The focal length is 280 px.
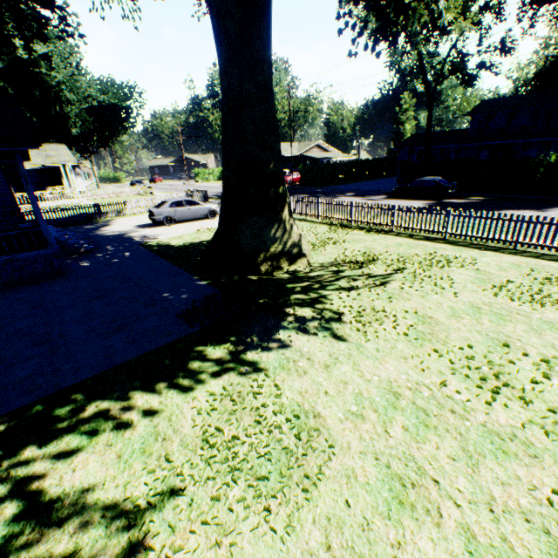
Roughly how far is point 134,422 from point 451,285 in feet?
27.3

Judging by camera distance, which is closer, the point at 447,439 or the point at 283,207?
the point at 447,439

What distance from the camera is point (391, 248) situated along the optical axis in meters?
11.6

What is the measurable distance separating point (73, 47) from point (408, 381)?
43632mm

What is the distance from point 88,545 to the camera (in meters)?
2.93

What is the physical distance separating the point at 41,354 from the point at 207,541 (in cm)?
557

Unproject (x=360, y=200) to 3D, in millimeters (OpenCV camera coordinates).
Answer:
(7277, -7044, 24906)

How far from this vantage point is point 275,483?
11.1ft

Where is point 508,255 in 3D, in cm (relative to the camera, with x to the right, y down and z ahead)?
(834, -84, 1012)

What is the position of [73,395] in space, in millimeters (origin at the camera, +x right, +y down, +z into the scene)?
(-3619, 2052, 4918)

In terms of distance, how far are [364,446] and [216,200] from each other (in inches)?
1158

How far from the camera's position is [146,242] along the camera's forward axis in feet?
48.4

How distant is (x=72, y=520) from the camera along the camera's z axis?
3145mm

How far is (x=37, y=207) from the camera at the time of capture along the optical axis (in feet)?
31.8

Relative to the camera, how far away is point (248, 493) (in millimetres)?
3305

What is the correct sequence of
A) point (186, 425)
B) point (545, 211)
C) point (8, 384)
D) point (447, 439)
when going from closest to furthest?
point (447, 439)
point (186, 425)
point (8, 384)
point (545, 211)

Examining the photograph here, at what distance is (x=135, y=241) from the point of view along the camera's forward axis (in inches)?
600

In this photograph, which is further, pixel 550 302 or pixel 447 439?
pixel 550 302

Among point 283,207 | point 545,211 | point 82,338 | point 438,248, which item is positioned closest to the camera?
point 82,338

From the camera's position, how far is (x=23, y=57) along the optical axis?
1020 inches

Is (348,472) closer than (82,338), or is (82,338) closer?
(348,472)

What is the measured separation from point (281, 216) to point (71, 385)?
23.5 ft

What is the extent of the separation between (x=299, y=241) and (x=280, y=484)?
786cm
